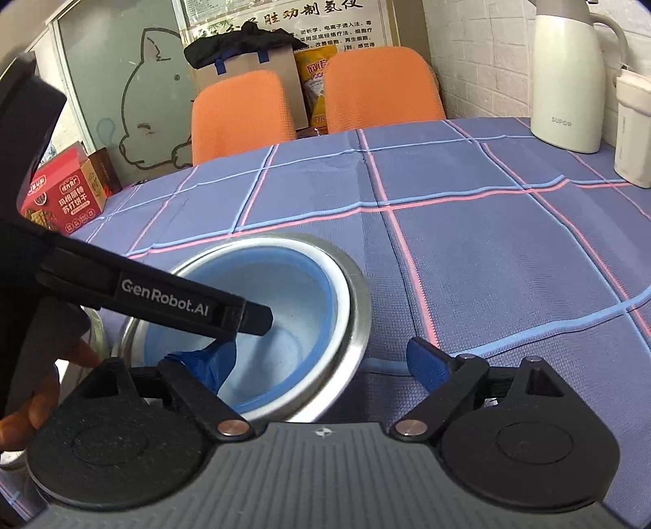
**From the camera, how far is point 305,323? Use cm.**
15.6cm

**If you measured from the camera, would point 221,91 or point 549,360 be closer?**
point 549,360

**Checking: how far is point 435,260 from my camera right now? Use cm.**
21.1cm

